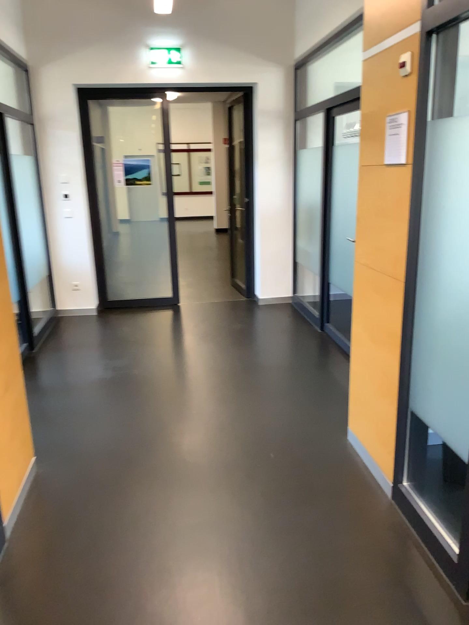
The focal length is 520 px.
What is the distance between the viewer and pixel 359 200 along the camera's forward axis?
238cm

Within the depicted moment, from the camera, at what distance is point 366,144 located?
2293 mm

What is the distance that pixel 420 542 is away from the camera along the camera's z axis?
2205mm

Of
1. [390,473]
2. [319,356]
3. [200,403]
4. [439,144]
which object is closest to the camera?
[439,144]

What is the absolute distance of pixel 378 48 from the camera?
2.14 meters

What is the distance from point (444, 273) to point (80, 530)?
1.94 meters

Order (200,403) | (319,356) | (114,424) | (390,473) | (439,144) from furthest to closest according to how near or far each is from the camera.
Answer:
(319,356) > (200,403) > (114,424) > (390,473) > (439,144)

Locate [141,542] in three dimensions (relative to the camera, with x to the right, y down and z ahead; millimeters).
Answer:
(-403, 1037, 2279)

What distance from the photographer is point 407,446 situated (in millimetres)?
2951

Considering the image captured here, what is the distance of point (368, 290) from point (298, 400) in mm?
1371

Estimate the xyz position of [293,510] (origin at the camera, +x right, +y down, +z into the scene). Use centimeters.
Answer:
(28, 97, 247)

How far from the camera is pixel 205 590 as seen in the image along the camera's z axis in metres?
2.00

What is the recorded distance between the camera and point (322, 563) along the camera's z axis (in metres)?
2.13

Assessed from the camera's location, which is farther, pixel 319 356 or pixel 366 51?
pixel 319 356

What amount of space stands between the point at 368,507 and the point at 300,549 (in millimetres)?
439

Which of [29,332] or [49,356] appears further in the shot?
[49,356]

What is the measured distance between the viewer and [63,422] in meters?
3.38

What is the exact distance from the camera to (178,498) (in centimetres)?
258

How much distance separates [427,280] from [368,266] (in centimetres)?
33

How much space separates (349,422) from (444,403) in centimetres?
69

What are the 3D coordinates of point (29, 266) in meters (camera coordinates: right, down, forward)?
(-1.79, -0.35, 4.56)

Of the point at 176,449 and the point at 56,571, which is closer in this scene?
the point at 56,571

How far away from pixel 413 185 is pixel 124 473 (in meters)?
2.03
